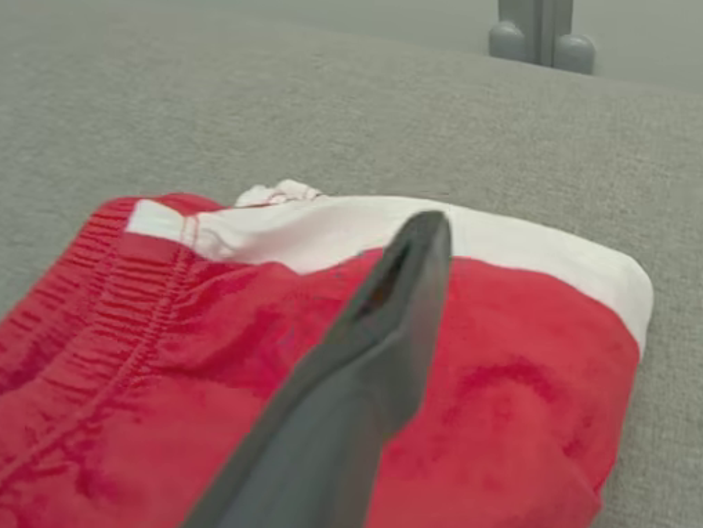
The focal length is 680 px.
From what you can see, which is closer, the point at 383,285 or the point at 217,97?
the point at 383,285

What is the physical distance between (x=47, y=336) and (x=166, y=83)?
0.198 metres

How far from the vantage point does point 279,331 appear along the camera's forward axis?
194mm

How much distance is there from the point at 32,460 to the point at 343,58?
268 mm

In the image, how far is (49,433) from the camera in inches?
7.03

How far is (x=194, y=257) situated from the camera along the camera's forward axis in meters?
0.209

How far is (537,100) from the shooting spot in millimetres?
333

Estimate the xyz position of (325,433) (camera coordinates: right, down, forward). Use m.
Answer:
(-0.002, 0.017, 0.077)

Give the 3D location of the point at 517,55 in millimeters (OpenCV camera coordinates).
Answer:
(163, -212, 671)

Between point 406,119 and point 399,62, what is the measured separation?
0.066 meters

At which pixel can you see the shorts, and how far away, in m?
(21, 484), 0.171 m

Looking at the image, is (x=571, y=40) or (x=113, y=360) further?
(x=571, y=40)

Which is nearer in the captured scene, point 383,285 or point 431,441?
point 383,285

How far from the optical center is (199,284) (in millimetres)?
207

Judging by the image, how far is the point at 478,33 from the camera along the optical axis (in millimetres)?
680

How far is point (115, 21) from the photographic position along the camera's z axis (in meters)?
0.435

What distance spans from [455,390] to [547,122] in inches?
7.35

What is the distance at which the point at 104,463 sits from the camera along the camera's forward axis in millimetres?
171
